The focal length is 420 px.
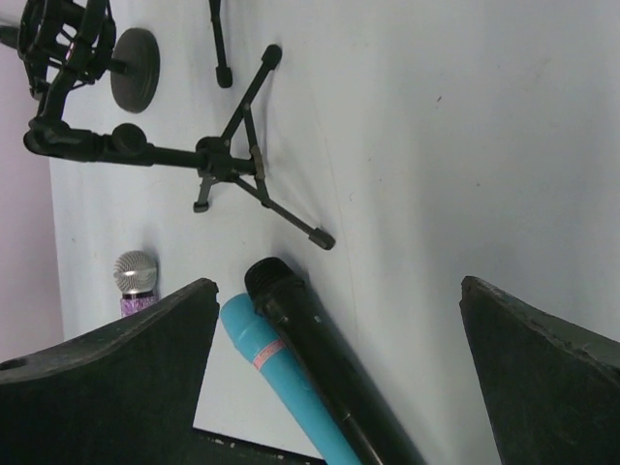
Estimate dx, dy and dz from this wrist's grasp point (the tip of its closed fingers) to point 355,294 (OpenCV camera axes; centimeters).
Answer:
(2.7, 3.4, 19.7)

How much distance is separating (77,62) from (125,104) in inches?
13.63

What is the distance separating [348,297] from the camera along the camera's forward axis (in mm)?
351

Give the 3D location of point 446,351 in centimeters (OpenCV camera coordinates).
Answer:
(9.8, 8.5, 29.3)

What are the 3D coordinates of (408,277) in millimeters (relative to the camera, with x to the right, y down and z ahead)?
(75, 34, 312)

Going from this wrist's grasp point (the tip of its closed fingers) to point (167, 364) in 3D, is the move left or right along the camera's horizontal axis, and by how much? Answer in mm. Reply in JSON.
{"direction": "left", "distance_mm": 46}

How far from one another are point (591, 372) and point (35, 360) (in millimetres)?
99

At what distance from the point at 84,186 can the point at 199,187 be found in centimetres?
32.5

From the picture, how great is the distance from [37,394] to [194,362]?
64mm

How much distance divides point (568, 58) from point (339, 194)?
0.19 metres

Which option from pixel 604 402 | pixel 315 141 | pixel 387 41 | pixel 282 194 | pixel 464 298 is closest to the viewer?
pixel 604 402

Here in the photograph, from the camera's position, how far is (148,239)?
0.57 m

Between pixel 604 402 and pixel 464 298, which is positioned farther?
pixel 464 298

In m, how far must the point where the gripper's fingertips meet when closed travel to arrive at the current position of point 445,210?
0.17

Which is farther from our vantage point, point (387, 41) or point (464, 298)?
point (387, 41)

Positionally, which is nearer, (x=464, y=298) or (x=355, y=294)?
(x=464, y=298)

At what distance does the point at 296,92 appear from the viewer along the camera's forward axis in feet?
1.26

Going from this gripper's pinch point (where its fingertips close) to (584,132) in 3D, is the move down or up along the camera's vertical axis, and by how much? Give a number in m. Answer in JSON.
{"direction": "up", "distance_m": 0.076}

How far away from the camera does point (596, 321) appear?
0.23 meters

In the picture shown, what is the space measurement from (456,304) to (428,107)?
0.469ft

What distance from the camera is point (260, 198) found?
362mm

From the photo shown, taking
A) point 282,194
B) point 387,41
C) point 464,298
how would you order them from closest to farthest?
1. point 464,298
2. point 387,41
3. point 282,194

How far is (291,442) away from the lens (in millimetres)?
403

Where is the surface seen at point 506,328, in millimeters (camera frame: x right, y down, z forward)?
(51, 25, 105)

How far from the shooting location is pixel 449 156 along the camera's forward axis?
0.29 m

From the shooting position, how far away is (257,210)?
0.42 m

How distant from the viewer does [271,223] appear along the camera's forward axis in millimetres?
412
